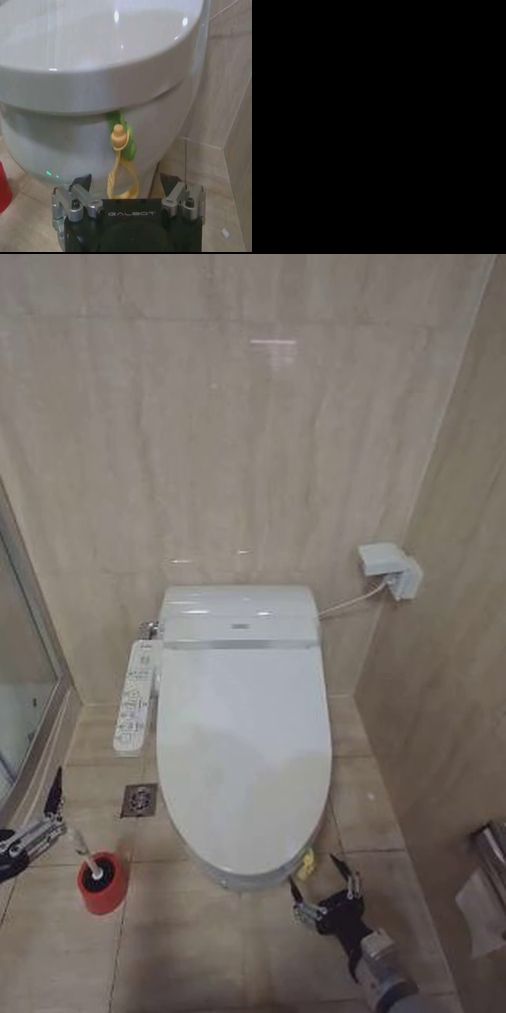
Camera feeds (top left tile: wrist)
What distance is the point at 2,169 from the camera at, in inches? The camera is 20.1 inches from the point at 2,169.
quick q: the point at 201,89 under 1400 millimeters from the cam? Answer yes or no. Yes.
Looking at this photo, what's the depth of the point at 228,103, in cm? 72.3 centimeters from the camera.
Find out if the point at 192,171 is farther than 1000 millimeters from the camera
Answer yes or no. No.
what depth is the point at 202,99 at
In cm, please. The point at 202,99 sits about 75.6 centimeters away.
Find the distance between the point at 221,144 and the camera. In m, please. Maybe 0.779 meters.
